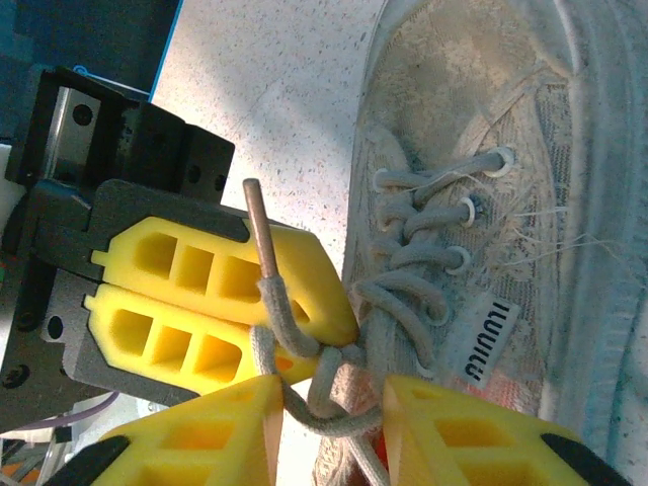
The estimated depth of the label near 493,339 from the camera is 4in.
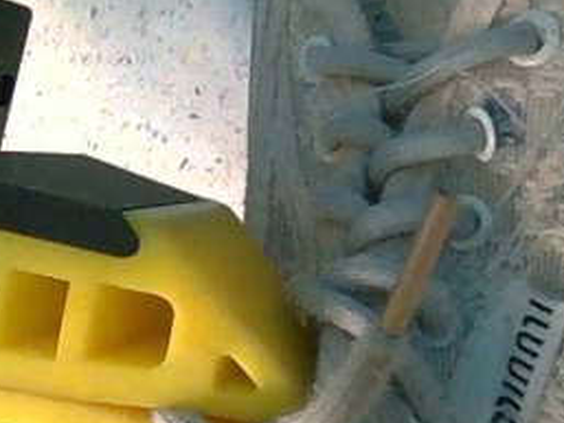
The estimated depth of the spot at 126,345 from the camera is 5in.
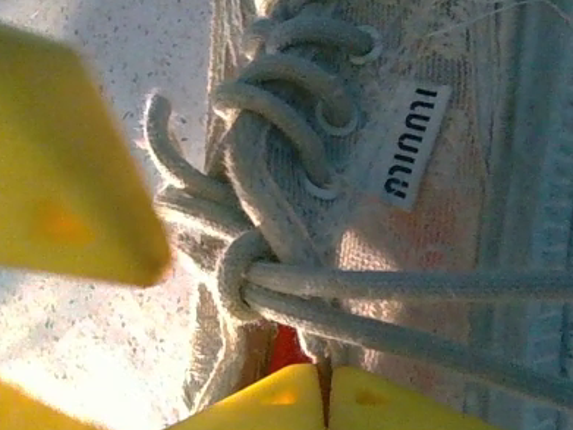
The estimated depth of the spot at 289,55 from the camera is 4in.
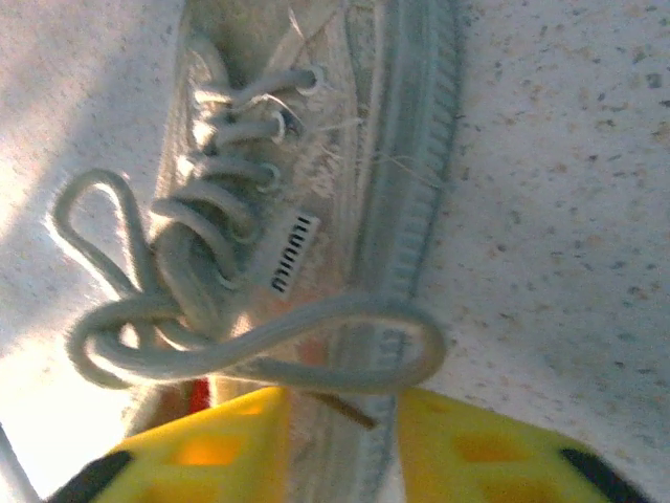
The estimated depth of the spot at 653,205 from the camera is 4in.
